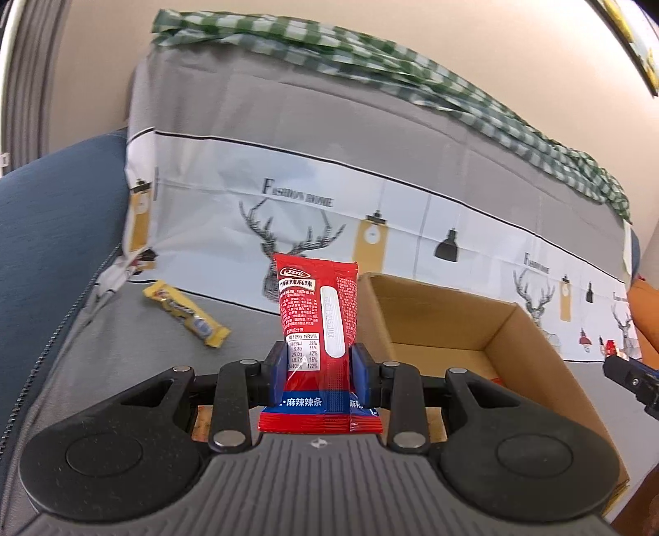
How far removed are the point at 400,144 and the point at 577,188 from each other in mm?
614

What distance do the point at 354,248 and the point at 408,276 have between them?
0.122 metres

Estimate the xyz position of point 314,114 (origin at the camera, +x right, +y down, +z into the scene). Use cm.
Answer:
(-1.2, -28.7, 49.2)

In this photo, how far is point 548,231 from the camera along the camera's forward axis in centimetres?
64.3

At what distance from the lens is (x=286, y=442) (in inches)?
2.42

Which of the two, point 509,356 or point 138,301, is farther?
point 509,356

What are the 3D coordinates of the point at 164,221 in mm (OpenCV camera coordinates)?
(-278, -96, 486)

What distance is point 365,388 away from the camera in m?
0.101

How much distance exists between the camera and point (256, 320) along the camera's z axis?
413 mm

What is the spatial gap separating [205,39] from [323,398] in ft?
1.841

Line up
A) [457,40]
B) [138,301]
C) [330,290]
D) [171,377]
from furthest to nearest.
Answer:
[457,40], [138,301], [330,290], [171,377]

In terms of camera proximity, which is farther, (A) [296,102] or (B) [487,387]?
(A) [296,102]

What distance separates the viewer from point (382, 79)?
1.561ft

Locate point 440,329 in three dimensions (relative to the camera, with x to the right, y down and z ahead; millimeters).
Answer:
(170, 76, 413)

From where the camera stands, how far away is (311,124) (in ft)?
1.633

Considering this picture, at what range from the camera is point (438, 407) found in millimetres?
93

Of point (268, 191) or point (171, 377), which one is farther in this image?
point (268, 191)

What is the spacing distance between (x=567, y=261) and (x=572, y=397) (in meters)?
0.583

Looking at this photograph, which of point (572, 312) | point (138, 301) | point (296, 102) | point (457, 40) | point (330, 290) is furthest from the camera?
point (572, 312)

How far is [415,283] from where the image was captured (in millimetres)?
360

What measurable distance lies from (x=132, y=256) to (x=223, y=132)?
25.8cm

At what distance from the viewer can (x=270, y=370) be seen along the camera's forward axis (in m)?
0.101

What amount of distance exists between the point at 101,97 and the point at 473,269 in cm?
98.8
